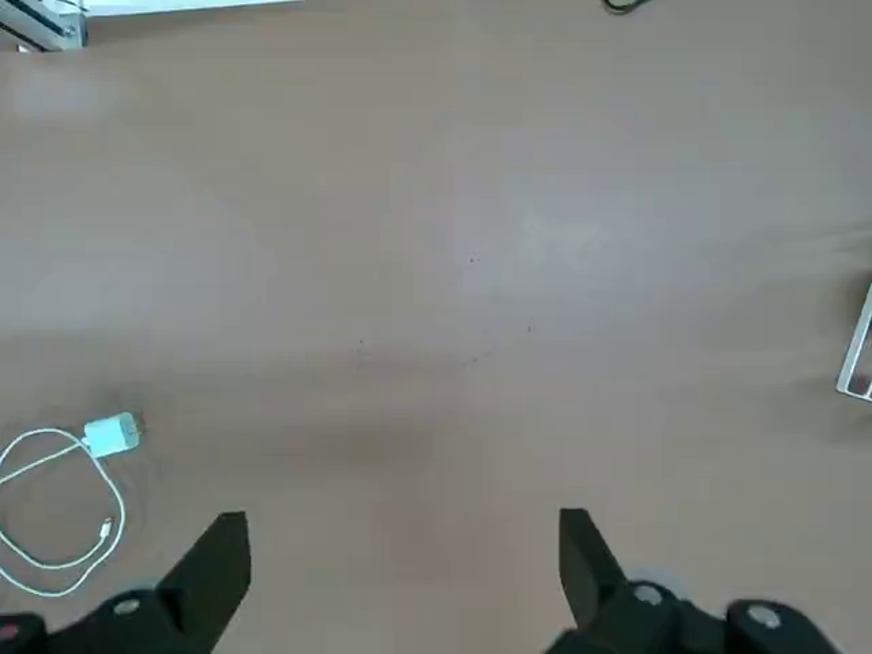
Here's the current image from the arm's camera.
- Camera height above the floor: 24 inches
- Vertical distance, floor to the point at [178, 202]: 0 inches
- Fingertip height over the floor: 18 inches
